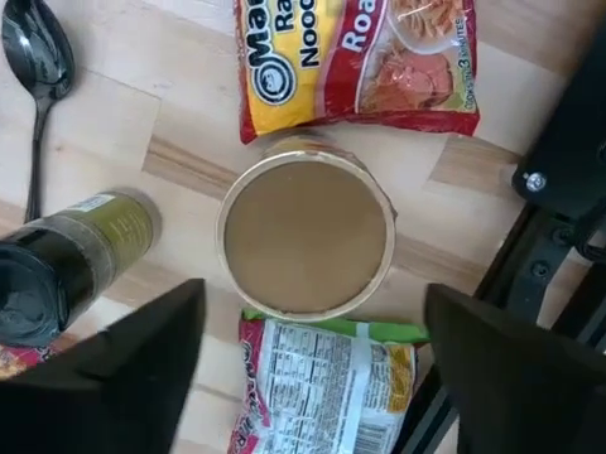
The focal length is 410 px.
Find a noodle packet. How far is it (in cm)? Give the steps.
Pixel: (361, 63)
Endpoints: (238, 71), (475, 63)
Apparent size = sqrt((475 - 238)**2 + (71 - 63)**2) = 237 px
Real size ~ 11.1 cm
Distance from the camera = focal length * real size / apparent size = 410 * 11.1 / 237 = 19.2 cm
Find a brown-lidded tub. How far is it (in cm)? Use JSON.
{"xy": [307, 240], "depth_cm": 13.5}
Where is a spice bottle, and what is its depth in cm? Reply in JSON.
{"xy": [46, 270], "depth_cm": 14.8}
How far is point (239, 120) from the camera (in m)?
0.231
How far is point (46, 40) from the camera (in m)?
0.205
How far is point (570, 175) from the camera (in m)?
0.204
